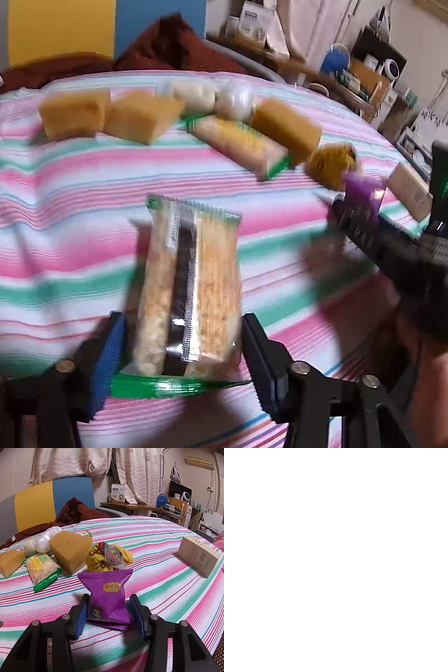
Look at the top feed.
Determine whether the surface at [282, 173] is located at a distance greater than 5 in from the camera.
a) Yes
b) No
a

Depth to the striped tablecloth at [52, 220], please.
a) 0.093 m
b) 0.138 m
b

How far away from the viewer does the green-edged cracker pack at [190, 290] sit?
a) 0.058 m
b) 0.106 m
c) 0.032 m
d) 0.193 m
b

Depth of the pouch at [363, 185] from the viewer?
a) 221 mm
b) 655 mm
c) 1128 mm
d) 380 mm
a

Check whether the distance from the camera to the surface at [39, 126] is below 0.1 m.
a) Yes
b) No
b

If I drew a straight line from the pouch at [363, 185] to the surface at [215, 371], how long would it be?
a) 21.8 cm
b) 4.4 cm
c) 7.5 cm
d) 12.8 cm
a

